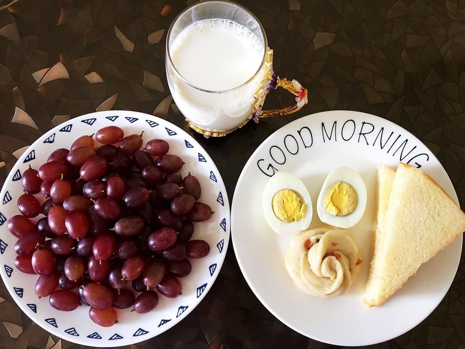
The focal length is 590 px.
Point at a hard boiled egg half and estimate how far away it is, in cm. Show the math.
Pixel: (286, 204)
Opposite edges: (279, 172), (294, 232)
Apparent span = √((294 − 279)² + (232 − 172)²) = 62 px
True span ≈ 5.5 cm
Distance = focal length × true span / apparent span = 590 × 5.5 / 62 = 52.3 cm
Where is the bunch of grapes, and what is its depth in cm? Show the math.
Pixel: (108, 225)
Opposite edges: (19, 269), (196, 179)
Apparent span = √((196 − 19)² + (269 − 179)²) = 199 px
True span ≈ 17.0 cm
Distance = focal length × true span / apparent span = 590 × 17.0 / 199 = 50.4 cm
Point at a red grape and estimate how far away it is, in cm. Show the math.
Pixel: (64, 300)
Opposite edges: (48, 298), (79, 302)
Apparent span = √((79 − 48)² + (302 − 298)²) = 31 px
True span ≈ 2.6 cm
Distance = focal length × true span / apparent span = 590 × 2.6 / 31 = 49.5 cm
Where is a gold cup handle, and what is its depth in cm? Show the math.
Pixel: (273, 85)
Opposite edges: (272, 50), (274, 115)
Apparent span = √((274 − 272)² + (115 − 50)²) = 65 px
True span ≈ 5.6 cm
Distance = focal length × true span / apparent span = 590 × 5.6 / 65 = 50.8 cm
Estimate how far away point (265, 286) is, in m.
0.52
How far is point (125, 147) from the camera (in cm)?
52.5
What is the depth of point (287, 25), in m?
0.61
